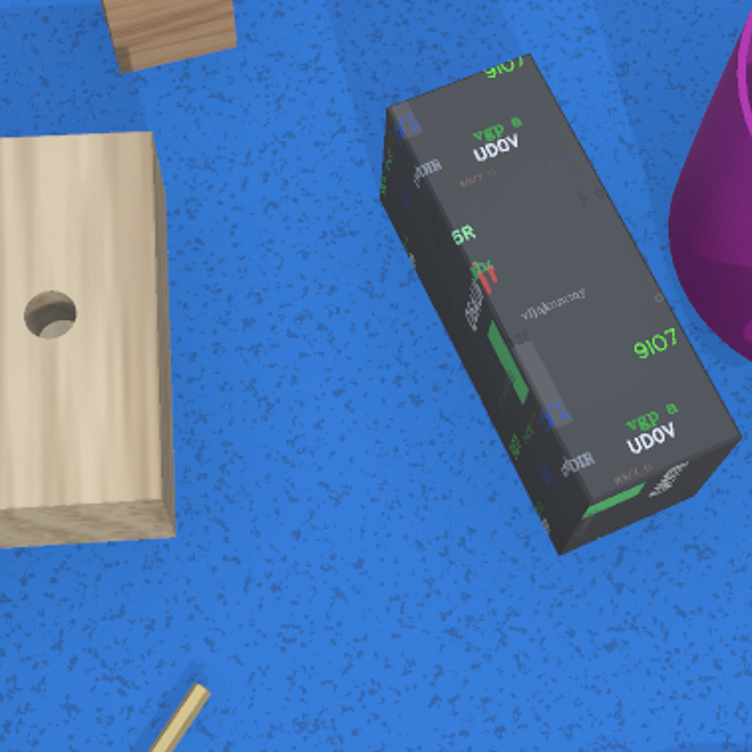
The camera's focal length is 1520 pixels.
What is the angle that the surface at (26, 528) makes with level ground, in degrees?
90°.
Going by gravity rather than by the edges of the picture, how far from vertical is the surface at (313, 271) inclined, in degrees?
90°.
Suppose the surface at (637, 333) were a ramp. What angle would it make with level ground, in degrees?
0°.
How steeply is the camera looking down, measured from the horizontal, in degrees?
69°.
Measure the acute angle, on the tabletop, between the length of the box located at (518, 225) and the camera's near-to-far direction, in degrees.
29°.
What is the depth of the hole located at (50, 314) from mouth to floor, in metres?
0.02 m.
